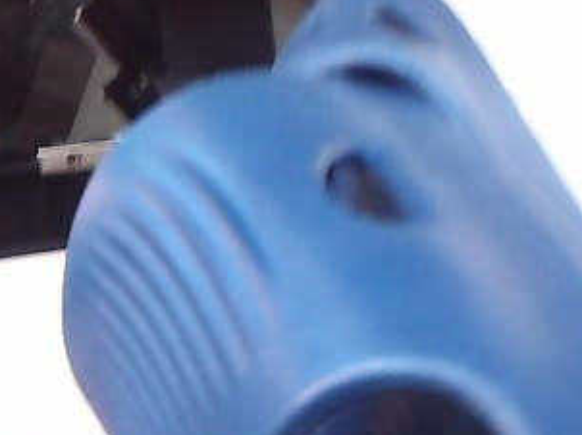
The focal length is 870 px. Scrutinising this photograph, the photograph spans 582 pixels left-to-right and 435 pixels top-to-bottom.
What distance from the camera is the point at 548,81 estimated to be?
0.462 m

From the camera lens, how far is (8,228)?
490mm

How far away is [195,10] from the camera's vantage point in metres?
0.404

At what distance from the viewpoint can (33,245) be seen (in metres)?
0.493

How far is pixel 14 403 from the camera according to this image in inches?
36.67

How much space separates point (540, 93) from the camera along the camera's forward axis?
1.524 ft

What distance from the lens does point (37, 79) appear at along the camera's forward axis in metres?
3.684

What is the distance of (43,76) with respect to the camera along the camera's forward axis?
144.92 inches

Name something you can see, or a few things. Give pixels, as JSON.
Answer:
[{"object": "slippers", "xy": [405, 405]}]

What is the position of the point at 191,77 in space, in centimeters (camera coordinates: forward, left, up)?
(40.6, 4.5, 6.3)
